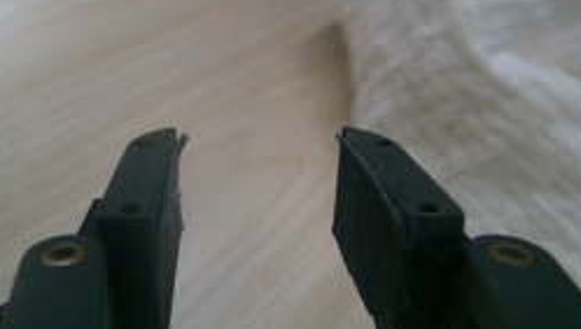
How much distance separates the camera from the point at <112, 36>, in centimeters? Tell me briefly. Relative to the camera, the point at <112, 36> sits at a depth of 20.3 cm.
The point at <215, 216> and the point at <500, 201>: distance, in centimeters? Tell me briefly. Measured in 3D, the distance from the point at <215, 216> to the point at <500, 201> is 10.9 cm.
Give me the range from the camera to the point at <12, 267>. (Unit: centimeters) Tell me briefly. The point at <12, 267> lies at roughly 13.8 cm from the camera.
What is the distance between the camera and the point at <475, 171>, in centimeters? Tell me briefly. The distance from the camera to the point at <475, 171> is 20.7 cm.
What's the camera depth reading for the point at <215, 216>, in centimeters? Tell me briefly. Looking through the camera, the point at <215, 216> is about 17.0 cm away.
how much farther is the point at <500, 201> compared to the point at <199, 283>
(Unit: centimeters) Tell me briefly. With the point at <199, 283> set to zero depth, the point at <500, 201> sits at 5.1 cm.
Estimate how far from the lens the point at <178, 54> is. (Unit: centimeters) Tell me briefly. The z-distance from the camera to the point at <178, 54> is 20.8 cm.
